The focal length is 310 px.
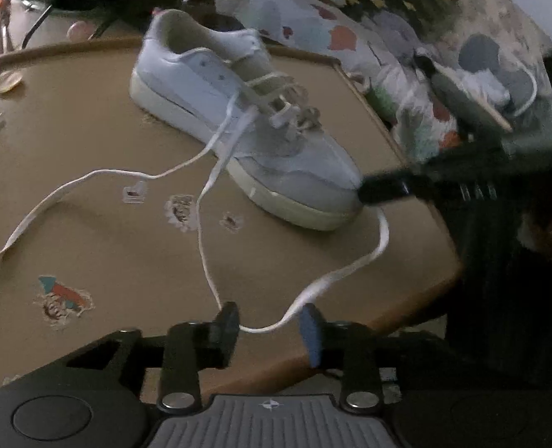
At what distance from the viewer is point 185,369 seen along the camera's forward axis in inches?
2.73

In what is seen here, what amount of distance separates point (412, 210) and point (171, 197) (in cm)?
24.0

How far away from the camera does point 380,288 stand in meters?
0.239

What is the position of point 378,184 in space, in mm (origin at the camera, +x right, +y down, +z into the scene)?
(69, -27, 204)

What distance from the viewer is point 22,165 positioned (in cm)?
16.2

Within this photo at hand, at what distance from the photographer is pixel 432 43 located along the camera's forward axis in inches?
37.11

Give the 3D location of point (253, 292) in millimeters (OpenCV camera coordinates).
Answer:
(-14, 42, 190)

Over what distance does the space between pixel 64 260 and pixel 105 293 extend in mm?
32

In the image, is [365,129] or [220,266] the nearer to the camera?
[220,266]

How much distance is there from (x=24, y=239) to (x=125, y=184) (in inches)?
3.03

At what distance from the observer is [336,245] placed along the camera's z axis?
242 mm

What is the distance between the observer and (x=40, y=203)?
0.152 meters

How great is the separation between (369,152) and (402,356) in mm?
281

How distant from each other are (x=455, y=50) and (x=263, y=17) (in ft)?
2.303

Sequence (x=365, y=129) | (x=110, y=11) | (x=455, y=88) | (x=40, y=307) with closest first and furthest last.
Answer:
1. (x=40, y=307)
2. (x=365, y=129)
3. (x=110, y=11)
4. (x=455, y=88)

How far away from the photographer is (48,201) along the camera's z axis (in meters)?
0.157

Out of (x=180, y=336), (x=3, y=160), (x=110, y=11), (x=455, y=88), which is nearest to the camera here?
(x=180, y=336)

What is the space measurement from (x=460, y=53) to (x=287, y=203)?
1.116 meters

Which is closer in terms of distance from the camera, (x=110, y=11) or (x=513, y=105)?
(x=110, y=11)

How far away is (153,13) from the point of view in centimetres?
106.1

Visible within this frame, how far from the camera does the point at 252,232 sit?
215mm

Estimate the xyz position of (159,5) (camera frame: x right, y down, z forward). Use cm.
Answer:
(-51.1, -98.5, 109.2)

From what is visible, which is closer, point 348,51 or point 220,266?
point 220,266
